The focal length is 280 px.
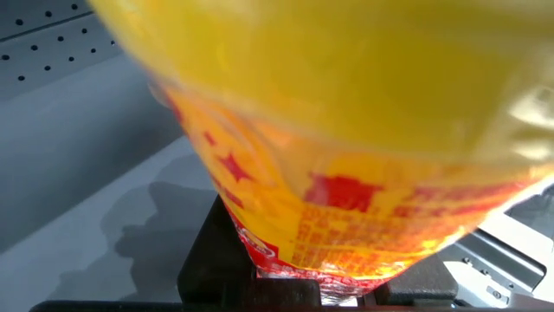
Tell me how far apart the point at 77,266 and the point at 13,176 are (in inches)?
3.94

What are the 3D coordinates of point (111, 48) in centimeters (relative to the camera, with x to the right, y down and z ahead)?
(-19.4, -13.0, 32.9)

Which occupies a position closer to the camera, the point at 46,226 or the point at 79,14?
the point at 46,226

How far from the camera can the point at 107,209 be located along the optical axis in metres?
0.23

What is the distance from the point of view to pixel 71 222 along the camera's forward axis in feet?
0.73

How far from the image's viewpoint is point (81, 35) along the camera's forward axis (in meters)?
0.30

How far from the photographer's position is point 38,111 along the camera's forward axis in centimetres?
27.2

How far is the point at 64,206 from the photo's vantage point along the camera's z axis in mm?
228

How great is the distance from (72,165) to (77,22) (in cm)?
15.4

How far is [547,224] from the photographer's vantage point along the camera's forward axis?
44.5cm

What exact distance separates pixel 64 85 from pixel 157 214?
18.4 cm

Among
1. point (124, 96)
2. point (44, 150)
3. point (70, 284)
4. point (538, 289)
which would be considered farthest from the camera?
point (538, 289)

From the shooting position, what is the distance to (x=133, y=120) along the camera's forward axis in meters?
0.29

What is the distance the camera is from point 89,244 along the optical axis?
217 millimetres

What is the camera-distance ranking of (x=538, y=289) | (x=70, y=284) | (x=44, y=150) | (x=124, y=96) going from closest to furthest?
(x=70, y=284), (x=44, y=150), (x=124, y=96), (x=538, y=289)

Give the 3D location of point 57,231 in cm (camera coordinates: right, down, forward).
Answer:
(-17.0, 5.6, 21.7)

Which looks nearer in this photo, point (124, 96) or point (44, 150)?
point (44, 150)

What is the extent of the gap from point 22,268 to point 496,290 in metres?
0.54

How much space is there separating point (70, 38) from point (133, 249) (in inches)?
9.14

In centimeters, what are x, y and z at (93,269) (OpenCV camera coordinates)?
(-13.6, 8.2, 20.8)

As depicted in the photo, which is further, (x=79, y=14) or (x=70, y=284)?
(x=79, y=14)

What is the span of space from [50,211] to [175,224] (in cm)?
9.8

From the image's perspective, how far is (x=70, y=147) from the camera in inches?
10.12
